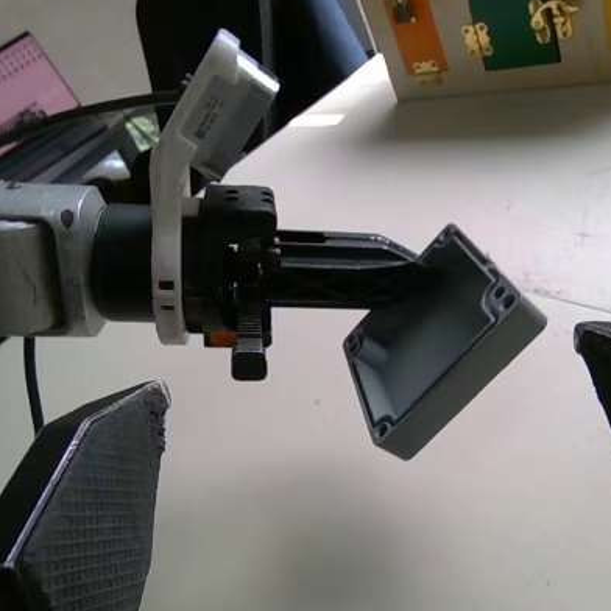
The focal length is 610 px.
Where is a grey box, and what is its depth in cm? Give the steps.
Pixel: (424, 353)
Opposite edges: (363, 410), (500, 273)
Span in the image = √((500 − 363)² + (410 − 273)²) = 194 px
Physical span ≈ 6.7 cm
Distance from the camera = focal length × physical span / span in the image = 610 × 6.7 / 194 = 21.1 cm
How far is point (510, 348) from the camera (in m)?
0.19
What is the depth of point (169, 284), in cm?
21.5
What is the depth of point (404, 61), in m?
0.56
